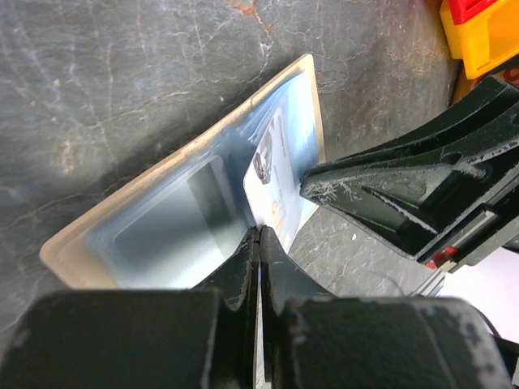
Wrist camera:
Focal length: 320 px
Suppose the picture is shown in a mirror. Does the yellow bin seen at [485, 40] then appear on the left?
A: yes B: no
A

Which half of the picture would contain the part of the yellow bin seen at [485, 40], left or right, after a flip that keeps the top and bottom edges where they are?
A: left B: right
A

